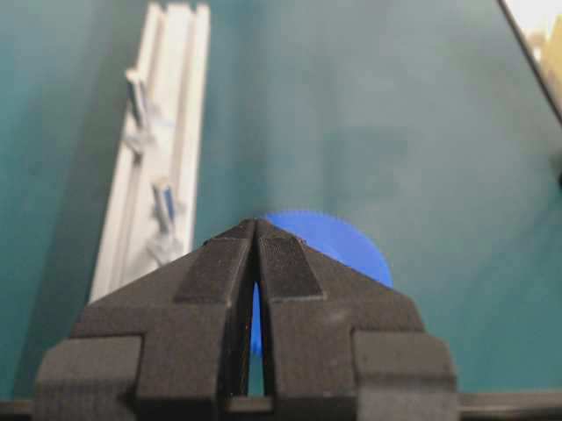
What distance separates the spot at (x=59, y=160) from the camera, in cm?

approx. 46.0cm

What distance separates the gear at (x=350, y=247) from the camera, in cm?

approx. 40.9cm

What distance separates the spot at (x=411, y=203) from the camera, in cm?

approx. 45.7cm

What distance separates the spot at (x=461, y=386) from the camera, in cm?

approx. 36.1cm

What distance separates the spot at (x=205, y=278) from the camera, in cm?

approx. 11.1cm

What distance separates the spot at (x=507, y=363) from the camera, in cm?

approx. 37.2cm

